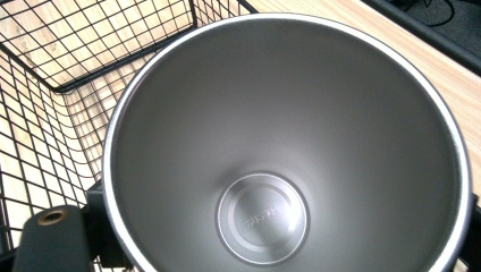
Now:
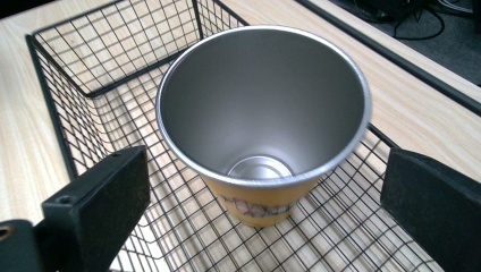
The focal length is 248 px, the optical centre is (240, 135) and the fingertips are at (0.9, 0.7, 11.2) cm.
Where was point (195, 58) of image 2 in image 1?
[178, 58]
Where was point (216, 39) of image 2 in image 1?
[208, 32]
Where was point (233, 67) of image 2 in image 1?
[233, 72]
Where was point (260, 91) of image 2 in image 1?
[269, 101]
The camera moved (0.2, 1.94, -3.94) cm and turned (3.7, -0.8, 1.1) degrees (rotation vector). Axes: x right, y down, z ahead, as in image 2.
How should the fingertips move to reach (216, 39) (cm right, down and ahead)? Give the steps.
Match in image 1: (208, 32)
Lens distortion: small
Corrected for the turn = (208, 32) rotated by (-3.7, 0.8, -1.1) degrees = (210, 51)
Disparity in y = 51 - 39 = 12 px
Pixels from centre = 51 - 135 = -84 px
Depth = (focal length · move down - pixels from centre · move ahead) / disparity = (248 · 1.94 - (-84) · (-3.94)) / 12 = (481.12 - 330.96) / 12 = 150.16 / 12 = 12.5 cm
Right of the camera = (x - centre x) · depth / focal length = (216 - 240) · 12.5 / 248 = -1.2 cm
Down from the camera = (y - centre y) · depth / focal length = (39 - 135) · 12.5 / 248 = -4.8 cm
Offset = (right, down, depth) - fingertips = (-1.2, -4.8, 12.5) - (0.9, 0.7, 11.2) = (-2.1, -5.5, 1.3) cm
Between the fingers? no
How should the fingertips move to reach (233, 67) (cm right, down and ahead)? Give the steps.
Match in image 1: (233, 72)
Lens distortion: small
Corrected for the turn = (233, 72) rotated by (-3.7, 0.8, -1.1) degrees = (236, 89)
Disparity in y = 89 - 67 = 22 px
Pixels from centre = 89 - 135 = -46 px
Depth = (focal length · move down - pixels from centre · move ahead) / disparity = (248 · 1.94 - (-46) · (-3.94)) / 22 = (481.12 - 181.24) / 22 = 299.88 / 22 = 13.6 cm
Right of the camera = (x - centre x) · depth / focal length = (233 - 240) · 13.6 / 248 = -0.4 cm
Down from the camera = (y - centre y) · depth / focal length = (67 - 135) · 13.6 / 248 = -3.7 cm
Offset = (right, down, depth) - fingertips = (-0.4, -3.7, 13.6) - (0.9, 0.7, 11.2) = (-1.3, -4.4, 2.4) cm
Between the fingers? no
